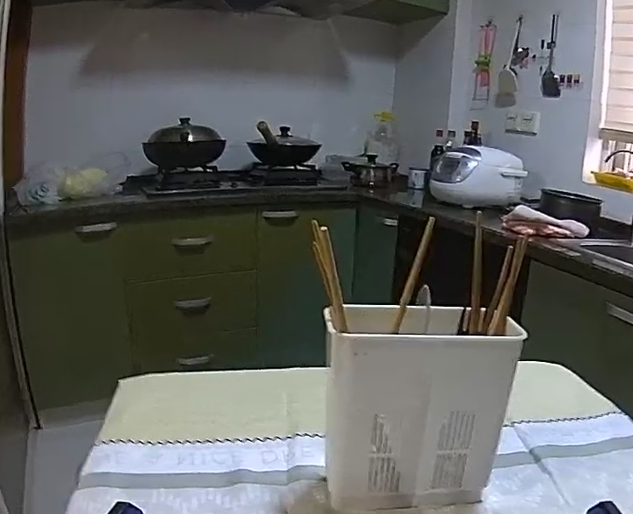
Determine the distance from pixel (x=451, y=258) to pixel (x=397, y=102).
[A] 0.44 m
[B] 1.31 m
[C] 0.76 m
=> B
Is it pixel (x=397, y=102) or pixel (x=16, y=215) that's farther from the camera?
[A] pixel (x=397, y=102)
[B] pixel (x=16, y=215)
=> A
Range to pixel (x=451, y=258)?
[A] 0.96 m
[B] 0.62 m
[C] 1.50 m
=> C
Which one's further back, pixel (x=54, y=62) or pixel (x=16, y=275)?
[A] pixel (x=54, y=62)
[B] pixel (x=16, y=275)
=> A
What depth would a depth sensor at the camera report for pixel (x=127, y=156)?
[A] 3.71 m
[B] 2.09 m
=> B
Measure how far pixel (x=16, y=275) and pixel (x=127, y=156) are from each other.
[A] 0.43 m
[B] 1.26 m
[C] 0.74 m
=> C
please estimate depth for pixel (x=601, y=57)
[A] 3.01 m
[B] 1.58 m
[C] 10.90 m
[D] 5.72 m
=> B
